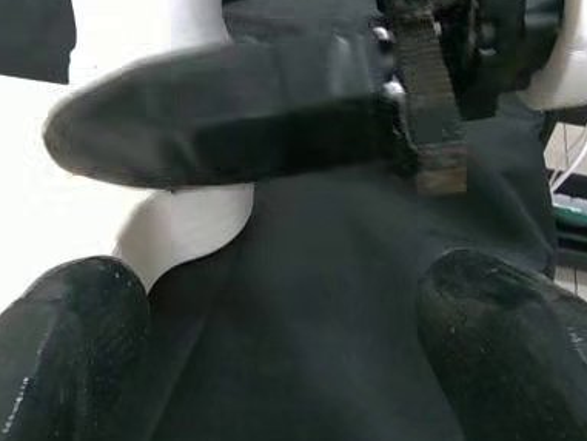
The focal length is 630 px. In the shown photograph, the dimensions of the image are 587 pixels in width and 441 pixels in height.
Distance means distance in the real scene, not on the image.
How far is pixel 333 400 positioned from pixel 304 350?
0.066 ft

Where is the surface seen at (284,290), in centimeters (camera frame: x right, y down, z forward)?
(-0.4, 2.5, 22.7)

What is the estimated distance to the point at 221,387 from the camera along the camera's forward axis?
0.656 ft

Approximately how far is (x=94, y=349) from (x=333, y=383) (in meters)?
0.14

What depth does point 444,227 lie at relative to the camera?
0.822 ft

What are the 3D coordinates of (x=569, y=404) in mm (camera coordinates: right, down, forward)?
(27, 18, 65)

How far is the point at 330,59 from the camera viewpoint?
0.349 ft

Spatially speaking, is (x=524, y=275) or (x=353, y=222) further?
(x=353, y=222)

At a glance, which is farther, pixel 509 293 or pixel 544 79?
pixel 544 79

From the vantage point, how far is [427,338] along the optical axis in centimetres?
9.9

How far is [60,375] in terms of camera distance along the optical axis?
0.06 m

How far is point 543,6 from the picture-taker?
11.2 cm

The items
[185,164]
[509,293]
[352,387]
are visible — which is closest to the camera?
[509,293]

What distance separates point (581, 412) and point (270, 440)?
13.7 cm

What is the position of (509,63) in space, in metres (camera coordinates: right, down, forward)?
(0.039, -0.028, 0.119)

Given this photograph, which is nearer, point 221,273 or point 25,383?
point 25,383

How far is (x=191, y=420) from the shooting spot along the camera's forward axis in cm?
19.1

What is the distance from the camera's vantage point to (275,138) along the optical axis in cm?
10.8

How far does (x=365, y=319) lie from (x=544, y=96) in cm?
11.4

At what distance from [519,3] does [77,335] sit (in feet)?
0.30

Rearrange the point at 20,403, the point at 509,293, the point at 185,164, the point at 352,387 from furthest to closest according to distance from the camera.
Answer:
the point at 352,387
the point at 185,164
the point at 509,293
the point at 20,403

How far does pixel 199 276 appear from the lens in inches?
8.97

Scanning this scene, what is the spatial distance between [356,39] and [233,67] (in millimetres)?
21
